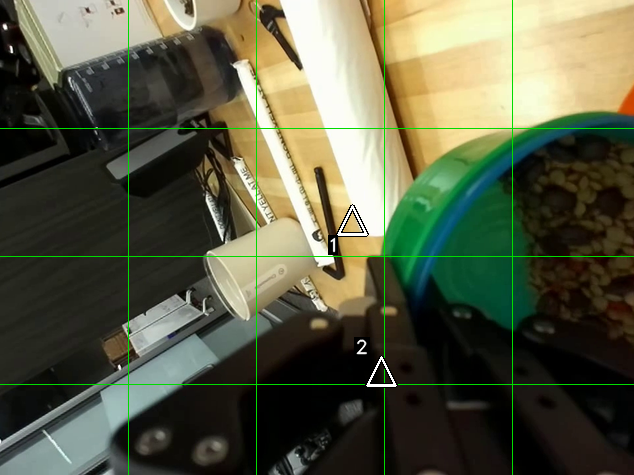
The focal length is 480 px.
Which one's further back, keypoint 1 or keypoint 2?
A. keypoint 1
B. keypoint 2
A
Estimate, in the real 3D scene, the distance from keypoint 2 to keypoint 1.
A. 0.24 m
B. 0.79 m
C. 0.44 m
C
